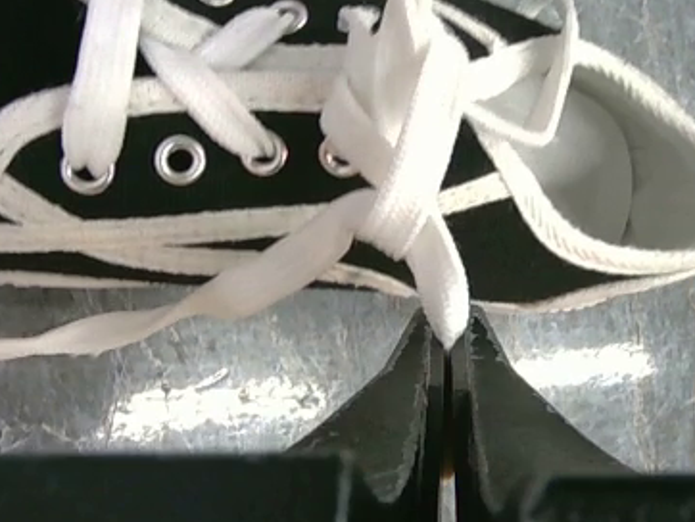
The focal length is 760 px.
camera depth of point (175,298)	19.9 centimetres.
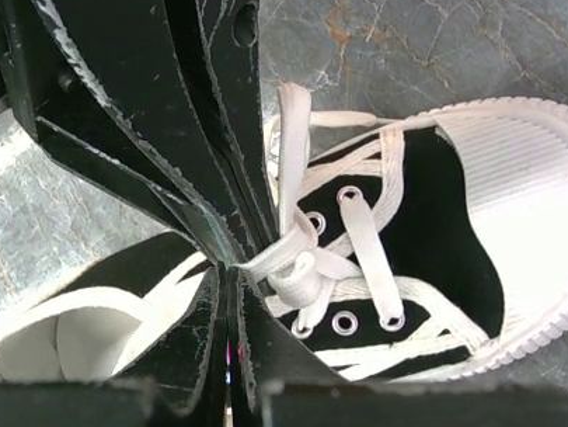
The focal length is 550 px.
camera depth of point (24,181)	31.2 centimetres.
